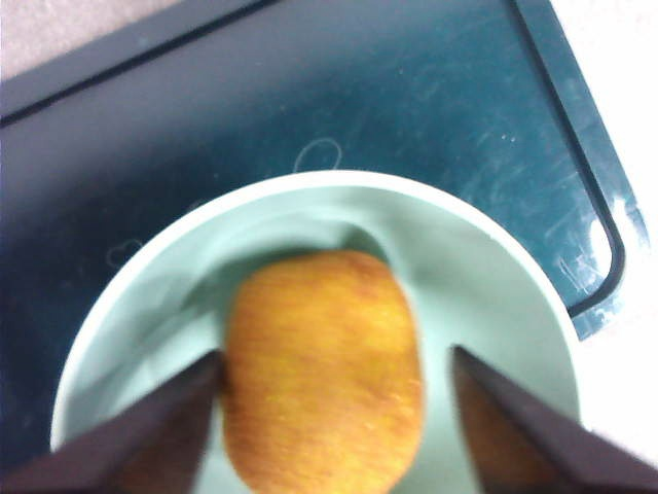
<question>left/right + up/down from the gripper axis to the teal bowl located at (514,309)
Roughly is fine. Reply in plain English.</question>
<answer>Needs 5cm to the right and 1cm up to point at the teal bowl located at (514,309).</answer>
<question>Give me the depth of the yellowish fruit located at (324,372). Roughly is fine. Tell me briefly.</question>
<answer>Its depth is about 12cm.</answer>
